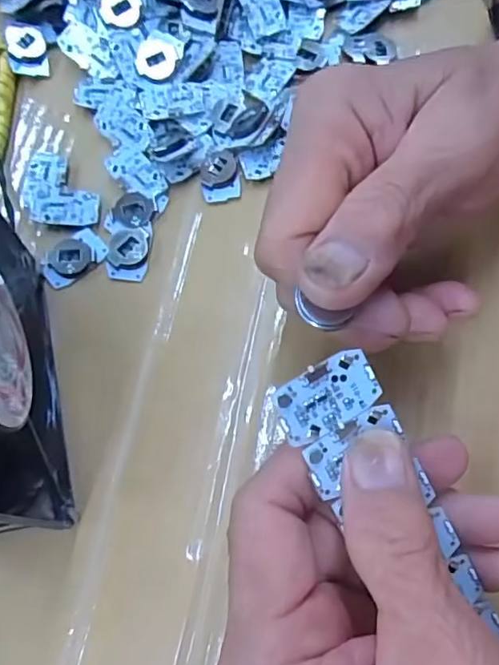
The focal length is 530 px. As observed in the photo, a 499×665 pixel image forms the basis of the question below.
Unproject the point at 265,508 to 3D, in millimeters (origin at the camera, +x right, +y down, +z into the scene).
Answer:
(4, 46, 131)

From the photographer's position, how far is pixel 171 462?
0.221 m

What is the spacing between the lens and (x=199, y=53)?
28.2 centimetres

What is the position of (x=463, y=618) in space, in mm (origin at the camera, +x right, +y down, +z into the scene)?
(46, 61, 102)

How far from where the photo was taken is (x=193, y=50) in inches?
11.21

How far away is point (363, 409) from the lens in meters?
0.144

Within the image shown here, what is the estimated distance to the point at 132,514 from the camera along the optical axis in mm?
212

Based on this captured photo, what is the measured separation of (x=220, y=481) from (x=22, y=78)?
22.4cm

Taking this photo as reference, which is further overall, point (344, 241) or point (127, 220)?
point (127, 220)

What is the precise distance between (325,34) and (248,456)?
0.220 metres

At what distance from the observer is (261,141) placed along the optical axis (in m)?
0.255

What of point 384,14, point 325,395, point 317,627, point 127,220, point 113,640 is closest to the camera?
point 317,627

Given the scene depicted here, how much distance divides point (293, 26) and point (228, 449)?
216 mm

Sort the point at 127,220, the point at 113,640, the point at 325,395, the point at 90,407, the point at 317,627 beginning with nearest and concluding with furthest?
the point at 317,627
the point at 325,395
the point at 113,640
the point at 90,407
the point at 127,220

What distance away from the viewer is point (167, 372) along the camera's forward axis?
0.235m

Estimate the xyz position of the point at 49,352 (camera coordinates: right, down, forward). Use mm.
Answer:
(-86, 11, 241)

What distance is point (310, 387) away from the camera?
0.467ft

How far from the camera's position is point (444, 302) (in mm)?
176

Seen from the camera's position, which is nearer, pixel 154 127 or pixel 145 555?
pixel 145 555

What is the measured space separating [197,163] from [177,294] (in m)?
0.065

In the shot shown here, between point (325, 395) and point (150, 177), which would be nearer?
point (325, 395)

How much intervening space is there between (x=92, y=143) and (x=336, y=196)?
16.3 cm

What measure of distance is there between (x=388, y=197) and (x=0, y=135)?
0.703 ft
